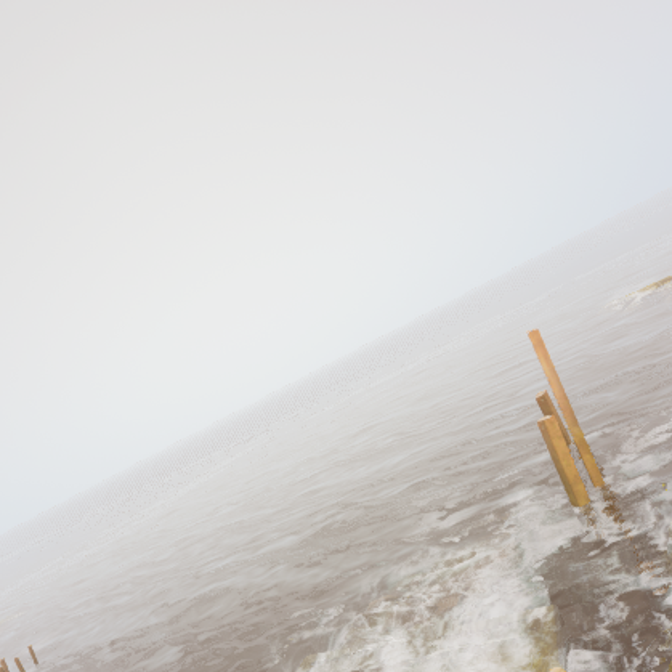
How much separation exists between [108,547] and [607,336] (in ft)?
193

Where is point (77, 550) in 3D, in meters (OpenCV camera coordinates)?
(-39.14, 32.78, 71.84)

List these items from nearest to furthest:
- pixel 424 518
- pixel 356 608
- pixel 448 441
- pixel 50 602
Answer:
1. pixel 356 608
2. pixel 424 518
3. pixel 448 441
4. pixel 50 602

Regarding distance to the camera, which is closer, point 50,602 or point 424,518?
point 424,518

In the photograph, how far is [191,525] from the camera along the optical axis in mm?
47049

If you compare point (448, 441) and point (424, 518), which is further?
point (448, 441)

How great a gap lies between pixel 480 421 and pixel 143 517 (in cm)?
5879

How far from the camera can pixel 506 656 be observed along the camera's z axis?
10.2m

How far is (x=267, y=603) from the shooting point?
2054cm

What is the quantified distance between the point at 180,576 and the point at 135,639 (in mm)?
7424

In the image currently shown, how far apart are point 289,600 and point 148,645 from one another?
8.23 meters

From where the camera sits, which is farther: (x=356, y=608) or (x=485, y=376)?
(x=485, y=376)

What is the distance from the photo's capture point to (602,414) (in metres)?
24.2

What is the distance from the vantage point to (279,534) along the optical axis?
97.6 ft

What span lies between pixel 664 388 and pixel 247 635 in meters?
21.0

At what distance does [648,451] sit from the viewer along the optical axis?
18379 millimetres

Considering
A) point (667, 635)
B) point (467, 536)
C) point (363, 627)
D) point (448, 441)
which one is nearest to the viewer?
point (667, 635)

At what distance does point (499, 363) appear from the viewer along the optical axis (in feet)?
171

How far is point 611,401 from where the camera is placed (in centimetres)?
2533

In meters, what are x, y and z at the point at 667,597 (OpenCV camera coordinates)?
(7.18, 5.73, 10.84)

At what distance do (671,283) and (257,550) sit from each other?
38519 mm

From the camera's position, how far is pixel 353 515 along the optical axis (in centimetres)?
2674

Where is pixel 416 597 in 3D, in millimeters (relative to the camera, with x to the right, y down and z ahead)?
(2427, 8009, 14779)
